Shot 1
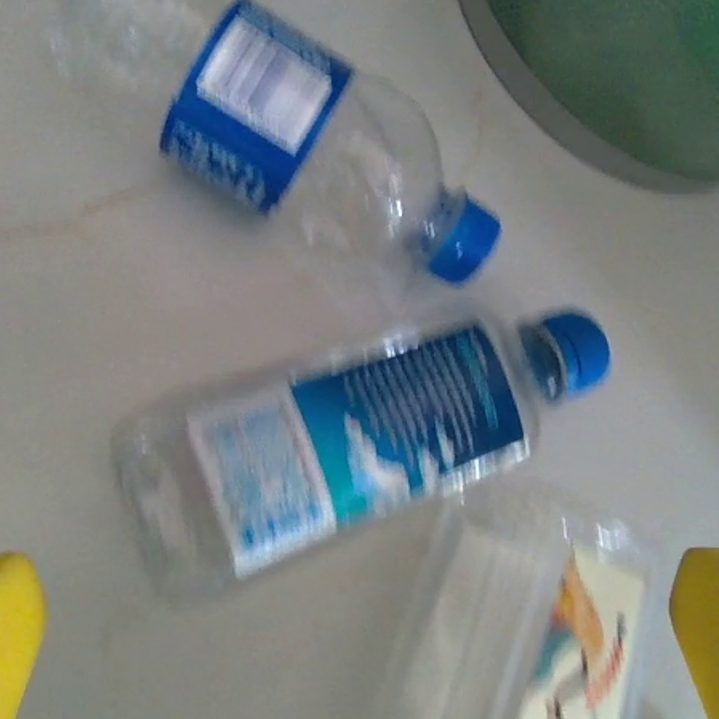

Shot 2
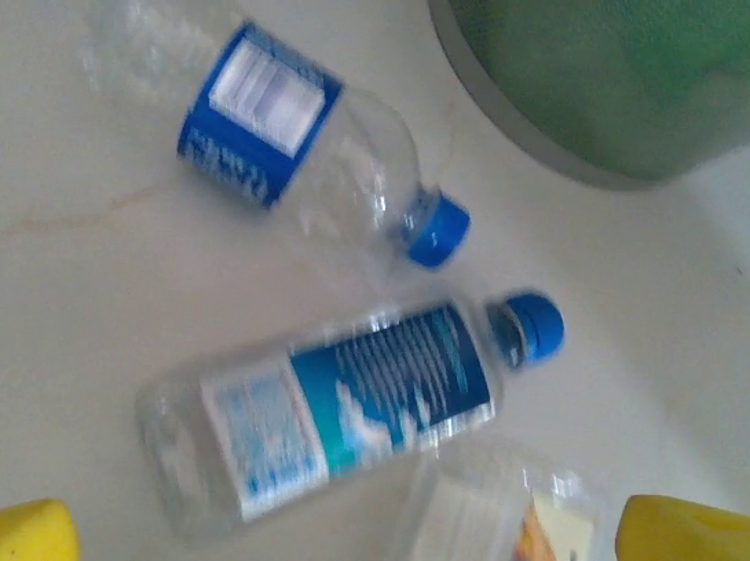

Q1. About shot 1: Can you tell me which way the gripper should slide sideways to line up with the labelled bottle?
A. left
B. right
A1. A

